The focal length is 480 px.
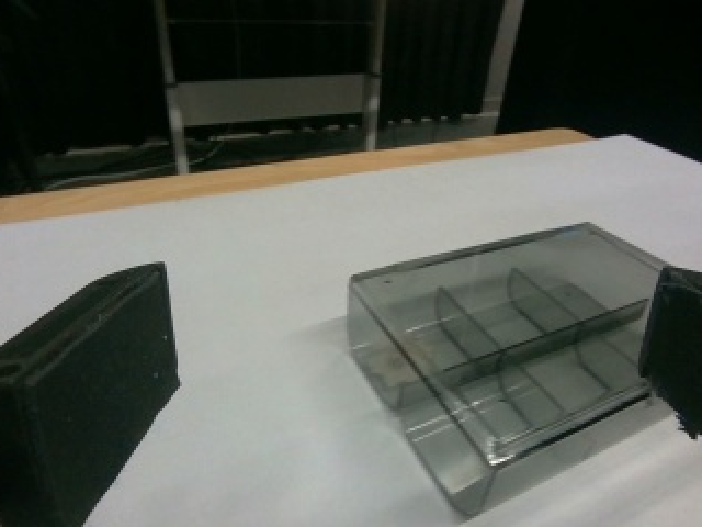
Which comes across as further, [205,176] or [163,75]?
[163,75]

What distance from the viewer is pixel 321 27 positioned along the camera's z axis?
2011 mm

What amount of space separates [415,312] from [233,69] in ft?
6.287

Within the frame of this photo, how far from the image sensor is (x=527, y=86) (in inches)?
57.71

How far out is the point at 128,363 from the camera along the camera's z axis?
0.074 m

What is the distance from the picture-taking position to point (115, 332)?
7.1 centimetres

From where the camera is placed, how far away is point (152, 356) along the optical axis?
3.18 inches

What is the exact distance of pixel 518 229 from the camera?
0.407m

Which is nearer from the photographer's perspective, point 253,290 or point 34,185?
point 253,290

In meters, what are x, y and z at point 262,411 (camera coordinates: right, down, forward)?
(-0.044, 0.073, 0.236)

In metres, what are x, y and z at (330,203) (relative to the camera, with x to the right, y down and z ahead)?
(-0.018, -0.054, 0.427)

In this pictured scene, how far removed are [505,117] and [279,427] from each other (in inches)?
61.89

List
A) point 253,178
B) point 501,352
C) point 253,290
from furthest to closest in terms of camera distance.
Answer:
point 253,178, point 253,290, point 501,352

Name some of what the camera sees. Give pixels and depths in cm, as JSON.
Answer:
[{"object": "box", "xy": [512, 352], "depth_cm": 24.8}]

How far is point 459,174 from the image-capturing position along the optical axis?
19.71 inches

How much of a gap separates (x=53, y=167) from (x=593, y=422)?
2.203m

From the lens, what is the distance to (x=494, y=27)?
8.280 feet

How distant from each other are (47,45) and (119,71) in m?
0.248
